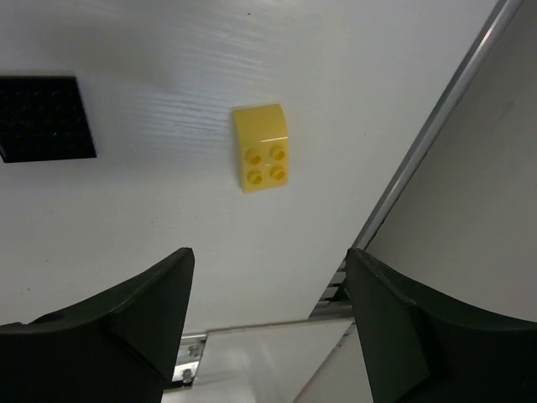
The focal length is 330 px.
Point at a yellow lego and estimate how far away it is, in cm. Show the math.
Location: (262, 126)
Endpoints: (258, 107), (268, 188)
Apparent span = √((268 − 258)² + (188 − 107)²) = 82 px
Actual span ≈ 5.4 cm
Distance from the camera = focal length × actual span / apparent span = 330 × 5.4 / 82 = 21.7 cm
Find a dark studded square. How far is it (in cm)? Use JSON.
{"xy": [44, 123], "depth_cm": 17.7}
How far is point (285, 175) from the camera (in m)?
0.23
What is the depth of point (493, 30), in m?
0.22
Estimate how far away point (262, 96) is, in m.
0.21
